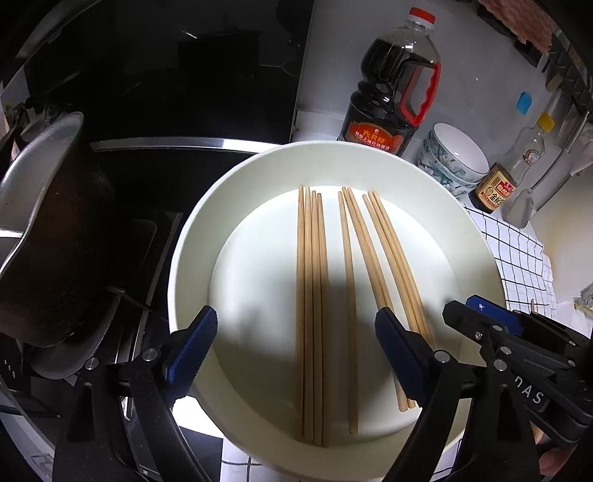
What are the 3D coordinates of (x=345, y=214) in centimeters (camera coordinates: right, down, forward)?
(5.1, -3.5, 23.5)

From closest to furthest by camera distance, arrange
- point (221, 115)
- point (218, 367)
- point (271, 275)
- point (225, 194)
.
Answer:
point (218, 367) → point (225, 194) → point (271, 275) → point (221, 115)

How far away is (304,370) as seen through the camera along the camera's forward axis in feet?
0.508

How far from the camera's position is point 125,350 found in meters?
0.151

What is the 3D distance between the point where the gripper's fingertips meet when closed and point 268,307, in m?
0.056

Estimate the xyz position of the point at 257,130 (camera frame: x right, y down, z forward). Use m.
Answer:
(-0.056, -0.168, 0.291)

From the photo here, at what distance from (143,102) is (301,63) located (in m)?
0.242

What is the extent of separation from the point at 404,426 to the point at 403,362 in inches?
5.28

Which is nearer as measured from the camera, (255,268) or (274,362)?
(274,362)

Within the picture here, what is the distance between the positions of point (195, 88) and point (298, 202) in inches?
8.53

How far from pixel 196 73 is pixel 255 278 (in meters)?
0.269

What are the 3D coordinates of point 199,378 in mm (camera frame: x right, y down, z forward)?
(-54, 73, 104)

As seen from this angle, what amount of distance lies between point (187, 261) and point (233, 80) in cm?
23.6

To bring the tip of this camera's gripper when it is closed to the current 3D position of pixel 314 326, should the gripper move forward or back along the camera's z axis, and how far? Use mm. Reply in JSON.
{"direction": "forward", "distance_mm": 44}

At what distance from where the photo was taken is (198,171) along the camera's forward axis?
277mm

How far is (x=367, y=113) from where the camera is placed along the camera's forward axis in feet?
0.775

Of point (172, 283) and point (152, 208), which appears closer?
point (172, 283)

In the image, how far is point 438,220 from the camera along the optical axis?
0.229 meters

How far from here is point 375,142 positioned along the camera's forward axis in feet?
0.842

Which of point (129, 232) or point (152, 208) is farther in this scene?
point (152, 208)

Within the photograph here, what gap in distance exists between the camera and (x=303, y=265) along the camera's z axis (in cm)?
20.0

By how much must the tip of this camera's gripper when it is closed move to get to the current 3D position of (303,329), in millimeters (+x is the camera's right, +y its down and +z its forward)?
(6, 28, 40)

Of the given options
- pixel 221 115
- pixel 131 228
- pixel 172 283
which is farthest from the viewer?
pixel 221 115

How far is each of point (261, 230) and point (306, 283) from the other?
6.6 cm

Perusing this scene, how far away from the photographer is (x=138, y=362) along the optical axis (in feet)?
0.199

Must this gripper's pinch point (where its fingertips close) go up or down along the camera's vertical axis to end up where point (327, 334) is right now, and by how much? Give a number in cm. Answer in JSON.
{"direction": "down", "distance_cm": 3.5}

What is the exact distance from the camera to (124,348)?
153 millimetres
